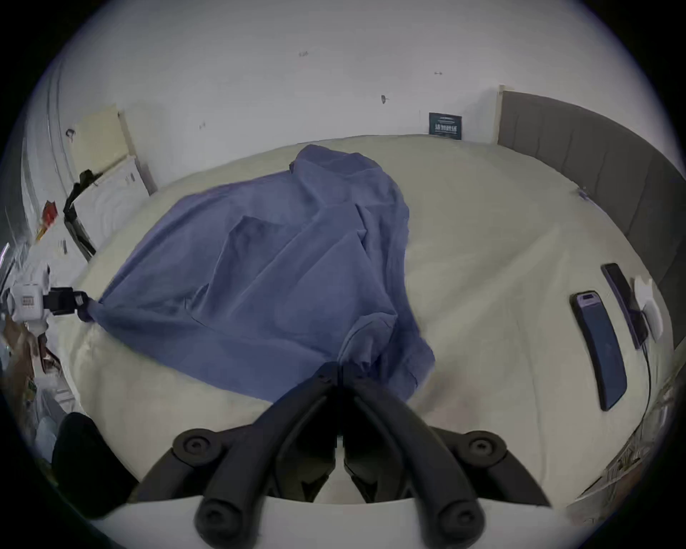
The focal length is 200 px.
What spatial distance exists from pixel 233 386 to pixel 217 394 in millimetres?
21

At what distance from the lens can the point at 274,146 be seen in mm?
886

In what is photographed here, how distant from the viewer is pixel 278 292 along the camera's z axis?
180 mm

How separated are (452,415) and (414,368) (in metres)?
0.046

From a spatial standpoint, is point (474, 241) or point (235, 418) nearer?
point (235, 418)

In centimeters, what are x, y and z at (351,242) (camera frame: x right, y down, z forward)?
(0.8, -3.2, 20.1)

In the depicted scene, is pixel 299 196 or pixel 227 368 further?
pixel 299 196

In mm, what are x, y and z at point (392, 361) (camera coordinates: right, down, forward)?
(33, 59, 129)

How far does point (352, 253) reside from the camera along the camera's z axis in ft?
0.631

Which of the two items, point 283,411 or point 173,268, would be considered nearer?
point 283,411

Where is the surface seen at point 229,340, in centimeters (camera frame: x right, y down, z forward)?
(-9.9, 5.7, 15.2)

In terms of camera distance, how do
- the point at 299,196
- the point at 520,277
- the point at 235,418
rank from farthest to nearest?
the point at 299,196 → the point at 520,277 → the point at 235,418

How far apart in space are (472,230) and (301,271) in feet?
0.714

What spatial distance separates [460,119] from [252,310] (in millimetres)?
1177

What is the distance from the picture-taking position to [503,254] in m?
0.192

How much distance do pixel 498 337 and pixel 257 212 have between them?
0.323 metres

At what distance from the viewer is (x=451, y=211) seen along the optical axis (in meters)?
0.258

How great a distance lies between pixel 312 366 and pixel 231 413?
7.8 centimetres

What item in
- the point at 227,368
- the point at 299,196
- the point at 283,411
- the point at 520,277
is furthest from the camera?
the point at 299,196

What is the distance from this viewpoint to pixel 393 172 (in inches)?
14.78

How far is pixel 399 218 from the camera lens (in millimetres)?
236

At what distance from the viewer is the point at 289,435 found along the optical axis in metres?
0.051

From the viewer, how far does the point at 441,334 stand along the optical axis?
14.7cm
